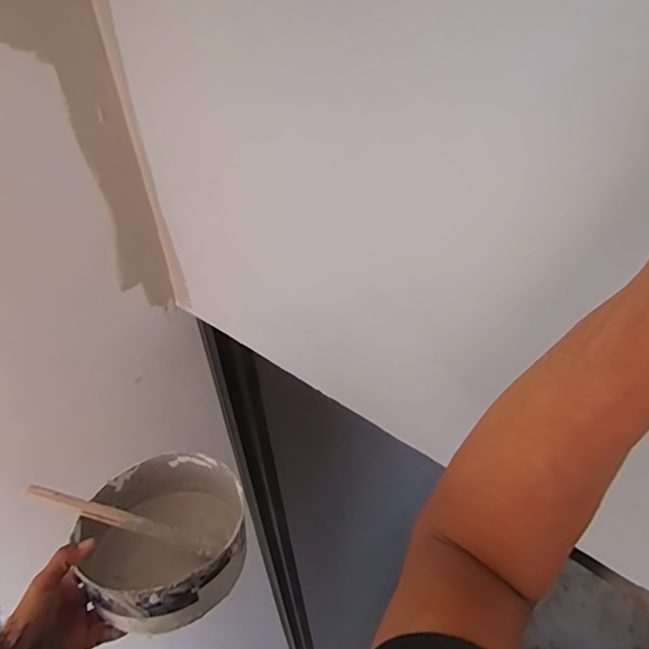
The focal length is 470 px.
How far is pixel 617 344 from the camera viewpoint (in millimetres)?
210

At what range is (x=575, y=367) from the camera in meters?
0.232

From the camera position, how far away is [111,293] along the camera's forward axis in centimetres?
69.6

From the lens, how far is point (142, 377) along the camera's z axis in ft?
2.547

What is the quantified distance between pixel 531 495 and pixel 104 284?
0.622 m

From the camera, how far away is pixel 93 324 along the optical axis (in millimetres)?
702

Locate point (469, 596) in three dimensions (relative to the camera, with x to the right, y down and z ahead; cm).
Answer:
(8.3, 15.5, 26.8)

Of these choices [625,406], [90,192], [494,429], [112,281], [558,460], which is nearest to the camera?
[625,406]

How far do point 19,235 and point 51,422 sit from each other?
301mm

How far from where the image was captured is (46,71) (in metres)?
0.526

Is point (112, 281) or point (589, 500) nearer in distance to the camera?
point (589, 500)

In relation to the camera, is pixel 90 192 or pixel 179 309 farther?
pixel 179 309

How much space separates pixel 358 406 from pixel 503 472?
27.0cm

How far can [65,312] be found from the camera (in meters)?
0.671

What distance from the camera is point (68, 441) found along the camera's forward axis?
0.744 meters

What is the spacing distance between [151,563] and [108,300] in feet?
1.202

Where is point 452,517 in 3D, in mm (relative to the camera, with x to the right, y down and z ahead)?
(83, 125, 307)

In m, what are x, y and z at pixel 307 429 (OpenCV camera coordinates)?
(-0.031, 0.189, 0.846)

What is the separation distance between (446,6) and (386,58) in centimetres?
6.3

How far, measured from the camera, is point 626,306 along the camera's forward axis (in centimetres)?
20.8

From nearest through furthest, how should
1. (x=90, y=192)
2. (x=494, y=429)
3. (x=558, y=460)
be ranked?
1. (x=558, y=460)
2. (x=494, y=429)
3. (x=90, y=192)

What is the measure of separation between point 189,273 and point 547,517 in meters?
0.580
